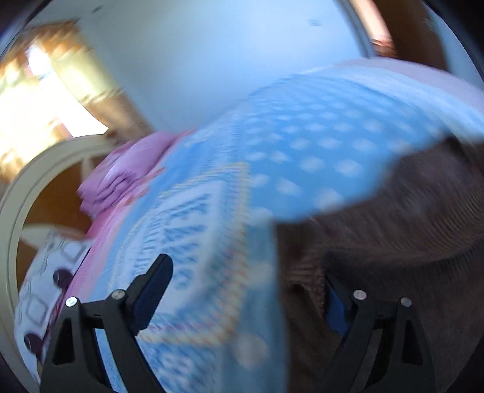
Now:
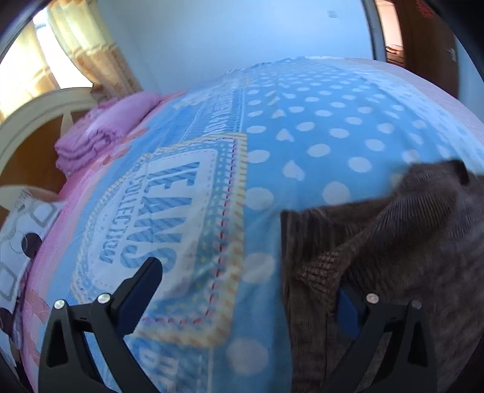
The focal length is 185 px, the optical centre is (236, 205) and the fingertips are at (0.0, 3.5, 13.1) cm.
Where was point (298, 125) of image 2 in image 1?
[292, 144]
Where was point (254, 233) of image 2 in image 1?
[256, 247]
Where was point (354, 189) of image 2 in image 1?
[346, 194]
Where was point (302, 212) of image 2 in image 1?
[296, 222]
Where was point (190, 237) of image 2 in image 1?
[205, 257]
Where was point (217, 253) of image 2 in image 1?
[227, 267]
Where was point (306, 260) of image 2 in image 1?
[295, 262]
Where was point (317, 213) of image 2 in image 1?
[309, 221]
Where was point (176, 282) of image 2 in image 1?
[193, 294]
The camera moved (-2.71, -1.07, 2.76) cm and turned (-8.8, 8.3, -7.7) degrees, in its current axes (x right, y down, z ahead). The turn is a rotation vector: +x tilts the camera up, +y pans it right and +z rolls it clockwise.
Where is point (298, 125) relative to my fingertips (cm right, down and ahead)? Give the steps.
Match in image 1: (292, 144)
Lens distortion: too large to triangulate
Estimated depth: about 26.5 cm
Right of the camera: about 9.9 cm
Down from the camera: about -12.9 cm
Offset = (right, down, depth) - fingertips = (9.9, -12.9, 26.5) - (0.0, 3.5, 13.1) = (9.9, -16.4, 13.4) cm
Between the fingers? no
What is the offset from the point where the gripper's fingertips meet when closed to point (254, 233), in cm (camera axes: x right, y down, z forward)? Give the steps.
Match in image 1: (256, 247)
Lens distortion: small
Corrected for the turn = (256, 247) rotated by (8.8, -8.3, 7.7) degrees = (225, 218)
Parallax in x = 225 - 254 = -29 px
Pixels from centre = 225 - 236 = -11 px
Depth = (focal length * move right - pixels from centre * move ahead) / parallax = (185 * (-2.71) - (-11) * 2.76) / (-29) = (-501.35 - (-30.36)) / (-29) = -470.99 / (-29) = 16.2 cm
Right of the camera = (x - centre x) * depth / focal length = (254 - 236) * 16.2 / 185 = 1.6 cm
Down from the camera = (y - centre y) * depth / focal length = (233 - 205) * 16.2 / 185 = 2.5 cm
Offset = (right, down, depth) - fingertips = (1.6, 2.5, 16.2) - (0.0, 3.5, 13.1) = (1.6, -1.0, 3.1) cm
Between the fingers? no
